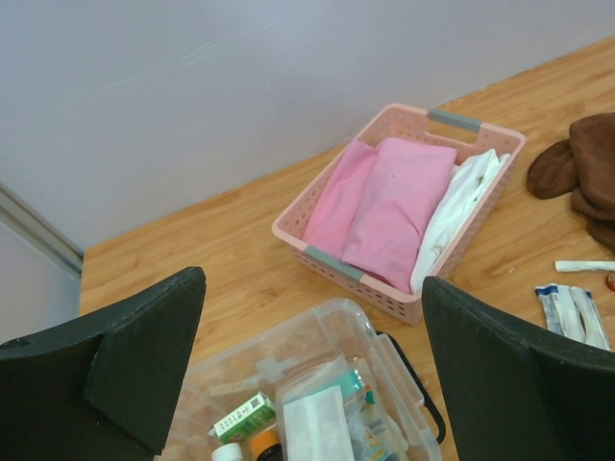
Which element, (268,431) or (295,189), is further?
(295,189)

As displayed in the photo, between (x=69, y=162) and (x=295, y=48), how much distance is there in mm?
371

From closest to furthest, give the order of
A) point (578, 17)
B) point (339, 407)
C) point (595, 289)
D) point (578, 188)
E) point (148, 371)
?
1. point (148, 371)
2. point (339, 407)
3. point (595, 289)
4. point (578, 188)
5. point (578, 17)

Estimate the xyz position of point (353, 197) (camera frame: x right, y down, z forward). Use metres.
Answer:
(0.054, -0.050, 0.515)

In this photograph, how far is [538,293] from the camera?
0.432 m

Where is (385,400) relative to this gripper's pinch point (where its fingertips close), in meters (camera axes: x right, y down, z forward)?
(0.069, 0.138, 0.203)

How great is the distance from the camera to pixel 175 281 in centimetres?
12.5

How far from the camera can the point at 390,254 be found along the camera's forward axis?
0.414 meters

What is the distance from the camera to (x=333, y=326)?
1.197 ft

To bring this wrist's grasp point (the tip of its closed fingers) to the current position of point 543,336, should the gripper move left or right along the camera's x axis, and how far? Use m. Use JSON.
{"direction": "right", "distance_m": 0.054}

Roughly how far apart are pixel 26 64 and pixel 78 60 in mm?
56

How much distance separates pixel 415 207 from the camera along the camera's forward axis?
1.470ft

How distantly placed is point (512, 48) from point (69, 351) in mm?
804

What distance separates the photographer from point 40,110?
0.487 meters

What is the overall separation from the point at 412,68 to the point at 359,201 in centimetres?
29.0

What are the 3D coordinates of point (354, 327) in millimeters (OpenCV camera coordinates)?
(38, 88, 354)

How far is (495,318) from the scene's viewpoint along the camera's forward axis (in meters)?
0.097

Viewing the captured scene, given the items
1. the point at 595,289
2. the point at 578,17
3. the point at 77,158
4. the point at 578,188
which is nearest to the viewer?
the point at 595,289

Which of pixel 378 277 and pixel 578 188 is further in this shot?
pixel 578 188

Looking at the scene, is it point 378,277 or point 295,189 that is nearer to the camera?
point 378,277

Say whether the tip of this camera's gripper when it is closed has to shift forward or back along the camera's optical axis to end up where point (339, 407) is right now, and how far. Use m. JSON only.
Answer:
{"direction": "forward", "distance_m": 0.198}

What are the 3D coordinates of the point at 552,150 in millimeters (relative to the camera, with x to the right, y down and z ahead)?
(357, -125, 555)

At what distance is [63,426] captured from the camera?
6.9 centimetres

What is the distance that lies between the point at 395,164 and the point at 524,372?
0.449m

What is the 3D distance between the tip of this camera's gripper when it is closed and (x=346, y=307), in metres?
0.205

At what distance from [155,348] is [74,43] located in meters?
0.499

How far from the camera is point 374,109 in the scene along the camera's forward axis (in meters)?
0.657
